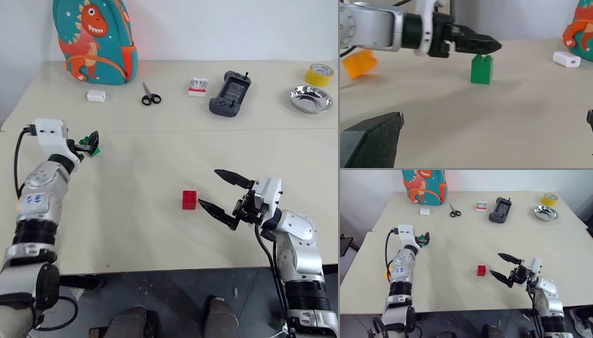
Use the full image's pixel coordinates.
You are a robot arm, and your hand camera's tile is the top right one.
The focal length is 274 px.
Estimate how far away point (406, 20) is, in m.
0.35
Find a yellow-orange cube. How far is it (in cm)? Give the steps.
Pixel: (359, 63)
Endpoints: (346, 70), (375, 57)
Size in the image = sqrt((375 - 346)**2 + (70 - 57)**2) = 32 px
Actual size ~ 4.8 cm
Distance = focal length * actual size / size in the image = 274 * 4.8 / 32 = 41.1 cm
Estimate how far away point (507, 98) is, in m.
0.40
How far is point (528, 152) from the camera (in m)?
0.27
